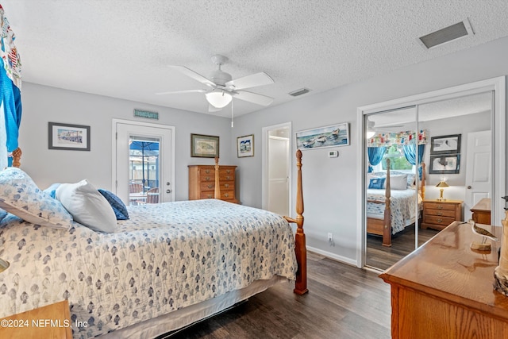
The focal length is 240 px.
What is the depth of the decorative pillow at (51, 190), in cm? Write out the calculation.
Edges: (57, 182), (52, 198)
Physical size ≈ 13.5 cm
Apparent size = √((57 − 52)² + (198 − 182)²) = 17 px
Distance from the camera = focal length × physical size ÷ apparent size = 240 × 13.5 ÷ 17 = 190.6 cm
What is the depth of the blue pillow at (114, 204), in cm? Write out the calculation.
Edges: (105, 189), (125, 220)
Physical size ≈ 31.6 cm
Apparent size = √((125 − 105)² + (220 − 189)²) = 37 px
Distance from the camera = focal length × physical size ÷ apparent size = 240 × 31.6 ÷ 37 = 205.0 cm
